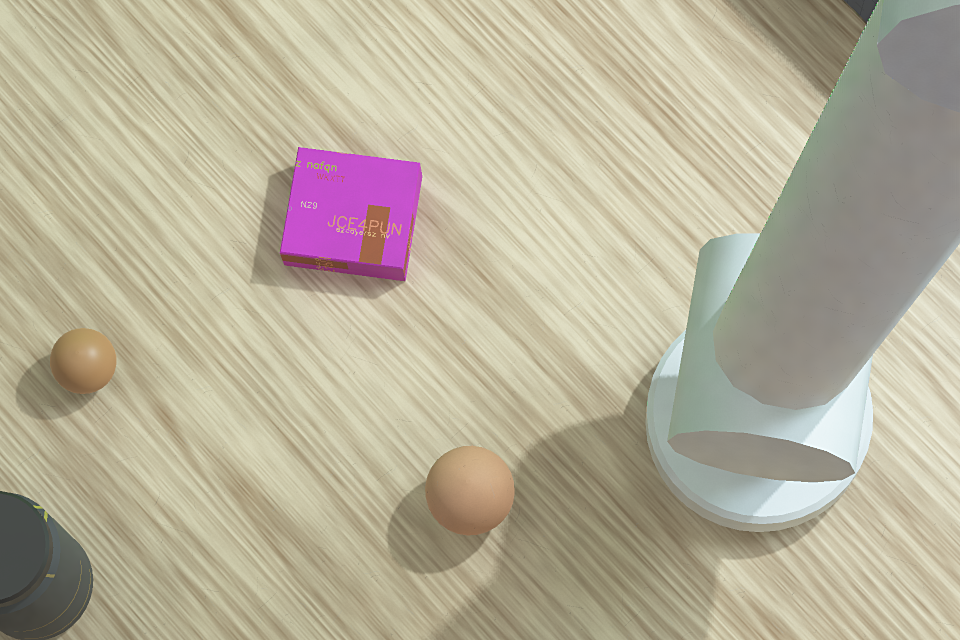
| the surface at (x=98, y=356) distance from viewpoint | 1.62 m |
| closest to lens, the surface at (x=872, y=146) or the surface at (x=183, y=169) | The surface at (x=872, y=146) |
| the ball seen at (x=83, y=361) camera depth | 1.62 m |
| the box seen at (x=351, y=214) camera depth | 1.65 m |
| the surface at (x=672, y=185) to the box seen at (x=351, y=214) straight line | 0.21 m |
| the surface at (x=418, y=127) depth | 1.70 m |
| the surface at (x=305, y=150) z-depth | 1.67 m |
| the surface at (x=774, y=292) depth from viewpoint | 1.26 m |
